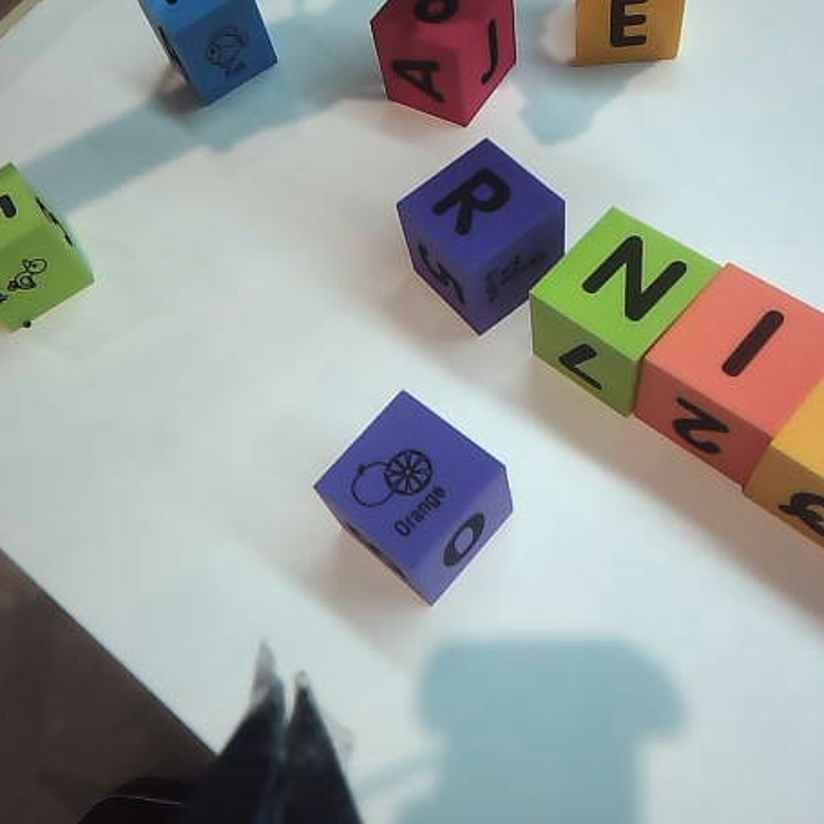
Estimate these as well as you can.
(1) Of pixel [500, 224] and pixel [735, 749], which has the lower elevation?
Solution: Pixel [735, 749]
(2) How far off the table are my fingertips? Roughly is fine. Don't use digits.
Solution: Twenty-four centimetres
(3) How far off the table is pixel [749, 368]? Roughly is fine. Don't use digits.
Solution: Five centimetres
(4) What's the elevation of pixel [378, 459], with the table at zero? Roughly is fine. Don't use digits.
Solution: Five centimetres
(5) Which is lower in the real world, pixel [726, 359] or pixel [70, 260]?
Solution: Pixel [70, 260]
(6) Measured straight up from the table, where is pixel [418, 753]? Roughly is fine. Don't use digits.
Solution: Zero centimetres
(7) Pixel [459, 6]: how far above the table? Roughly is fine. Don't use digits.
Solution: Five centimetres
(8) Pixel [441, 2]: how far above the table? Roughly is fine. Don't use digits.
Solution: Five centimetres
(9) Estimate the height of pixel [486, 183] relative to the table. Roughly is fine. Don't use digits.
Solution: Five centimetres
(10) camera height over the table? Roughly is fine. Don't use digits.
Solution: Thirty-four centimetres
